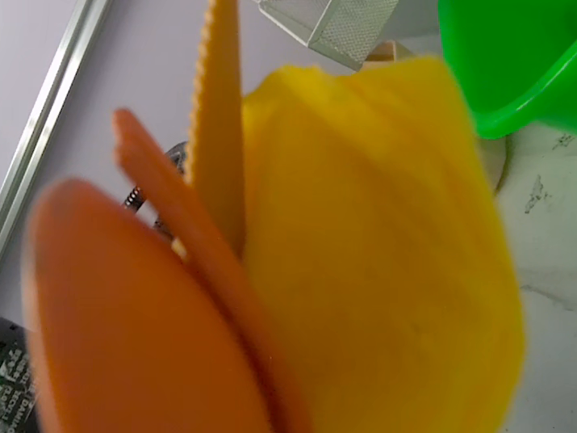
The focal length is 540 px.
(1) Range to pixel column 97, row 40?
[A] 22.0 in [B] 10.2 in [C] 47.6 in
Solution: A
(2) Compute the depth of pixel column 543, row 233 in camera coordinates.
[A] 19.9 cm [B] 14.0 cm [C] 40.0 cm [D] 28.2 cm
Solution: C
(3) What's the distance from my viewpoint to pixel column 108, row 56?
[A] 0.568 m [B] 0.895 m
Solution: A
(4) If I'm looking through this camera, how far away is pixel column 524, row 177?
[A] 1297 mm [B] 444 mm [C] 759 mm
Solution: B
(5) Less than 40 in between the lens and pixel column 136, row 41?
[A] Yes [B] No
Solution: A
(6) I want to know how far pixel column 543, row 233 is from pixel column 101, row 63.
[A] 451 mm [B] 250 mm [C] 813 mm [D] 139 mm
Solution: A
